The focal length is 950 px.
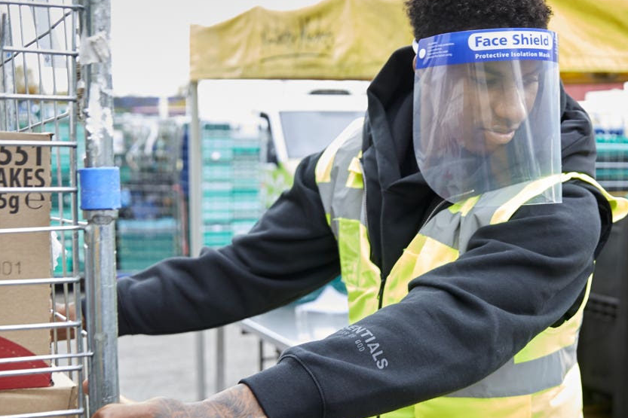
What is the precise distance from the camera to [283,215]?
2.22 m

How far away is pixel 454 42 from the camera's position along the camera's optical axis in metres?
1.72

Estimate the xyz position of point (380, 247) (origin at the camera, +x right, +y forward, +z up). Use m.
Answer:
(0.14, 1.93, -0.08)

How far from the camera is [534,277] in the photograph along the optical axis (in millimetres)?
1560

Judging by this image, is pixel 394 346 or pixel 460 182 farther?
pixel 460 182

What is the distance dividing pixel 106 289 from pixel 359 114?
4.50 m

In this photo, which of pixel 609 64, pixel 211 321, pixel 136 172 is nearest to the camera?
pixel 211 321

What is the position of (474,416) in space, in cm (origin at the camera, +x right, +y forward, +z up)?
(31, 177, -39)

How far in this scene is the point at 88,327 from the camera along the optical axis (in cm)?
134

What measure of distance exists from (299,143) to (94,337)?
4435 mm

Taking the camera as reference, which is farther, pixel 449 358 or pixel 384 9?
pixel 384 9

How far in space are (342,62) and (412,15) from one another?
2.17 m

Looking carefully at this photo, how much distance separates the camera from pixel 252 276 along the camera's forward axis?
2142mm

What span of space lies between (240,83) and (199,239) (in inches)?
69.1

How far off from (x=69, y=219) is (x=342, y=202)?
2.47 feet

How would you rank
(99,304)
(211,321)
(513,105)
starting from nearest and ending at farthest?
(99,304)
(513,105)
(211,321)

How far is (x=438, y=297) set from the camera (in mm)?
1480

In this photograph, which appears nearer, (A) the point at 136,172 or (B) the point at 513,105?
(B) the point at 513,105

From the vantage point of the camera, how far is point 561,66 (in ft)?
12.6

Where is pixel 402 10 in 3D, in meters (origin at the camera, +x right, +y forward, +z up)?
(0.38, 3.99, 0.83)

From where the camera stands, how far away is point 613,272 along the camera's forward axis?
5548 millimetres

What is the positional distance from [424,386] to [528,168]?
0.50 metres

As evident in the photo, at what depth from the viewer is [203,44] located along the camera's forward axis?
563cm
